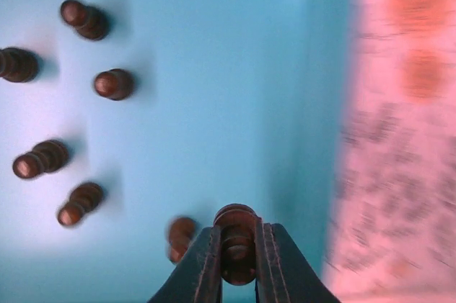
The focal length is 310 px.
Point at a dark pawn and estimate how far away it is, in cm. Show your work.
Location: (9, 63)
Edge pixels: (4, 77), (5, 48)
Size in the image = sqrt((5 - 4)**2 + (77 - 48)**2) = 29 px
Real size ~ 1.2 cm
Distance from the camera = focal length * real size / size in the image = 310 * 1.2 / 29 = 12.8 cm
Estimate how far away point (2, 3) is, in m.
0.138
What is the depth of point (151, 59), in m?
0.151
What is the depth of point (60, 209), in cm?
13.1
